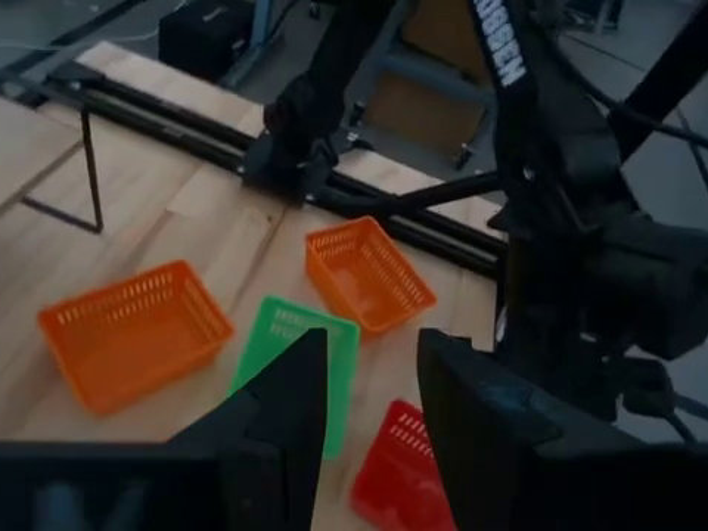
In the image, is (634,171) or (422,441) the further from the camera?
(634,171)

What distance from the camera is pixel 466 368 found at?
84 millimetres

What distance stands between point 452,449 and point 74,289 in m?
0.542

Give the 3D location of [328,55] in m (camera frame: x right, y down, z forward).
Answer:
(-0.030, -0.243, 0.552)

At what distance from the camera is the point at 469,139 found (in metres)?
2.470

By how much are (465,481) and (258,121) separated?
0.797m

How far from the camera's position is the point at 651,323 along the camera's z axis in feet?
0.973

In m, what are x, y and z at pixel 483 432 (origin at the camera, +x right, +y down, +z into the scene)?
(0.020, 0.025, 0.073)

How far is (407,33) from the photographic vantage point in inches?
88.53

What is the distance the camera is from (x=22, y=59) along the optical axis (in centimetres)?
201.3

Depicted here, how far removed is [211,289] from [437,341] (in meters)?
0.512

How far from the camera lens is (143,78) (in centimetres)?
78.3

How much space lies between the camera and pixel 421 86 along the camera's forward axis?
2.338 metres

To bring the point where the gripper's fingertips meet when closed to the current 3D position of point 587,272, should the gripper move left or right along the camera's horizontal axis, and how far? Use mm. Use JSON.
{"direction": "right", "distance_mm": 149}

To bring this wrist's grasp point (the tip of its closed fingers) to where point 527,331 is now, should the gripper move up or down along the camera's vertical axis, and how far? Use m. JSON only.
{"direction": "down", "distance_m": 0.029}

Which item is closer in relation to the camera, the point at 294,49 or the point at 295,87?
the point at 295,87

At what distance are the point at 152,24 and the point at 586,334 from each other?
2.840m

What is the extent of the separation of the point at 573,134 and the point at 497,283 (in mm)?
435

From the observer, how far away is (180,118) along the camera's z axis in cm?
73.9

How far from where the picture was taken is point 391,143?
8.168 feet

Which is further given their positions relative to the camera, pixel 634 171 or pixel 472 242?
pixel 634 171

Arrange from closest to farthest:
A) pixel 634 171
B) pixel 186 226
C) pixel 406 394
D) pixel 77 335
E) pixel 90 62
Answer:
pixel 77 335 < pixel 406 394 < pixel 186 226 < pixel 90 62 < pixel 634 171

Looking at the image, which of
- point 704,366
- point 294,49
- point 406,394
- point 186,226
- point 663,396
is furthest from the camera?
point 294,49

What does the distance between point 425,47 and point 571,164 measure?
2183mm

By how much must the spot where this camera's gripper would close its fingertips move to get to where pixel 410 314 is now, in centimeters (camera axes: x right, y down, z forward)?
(6.3, 4.0, 47.6)

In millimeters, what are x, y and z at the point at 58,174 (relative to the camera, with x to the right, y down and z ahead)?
(-390, -120, 611)

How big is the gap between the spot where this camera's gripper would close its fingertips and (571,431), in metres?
0.052
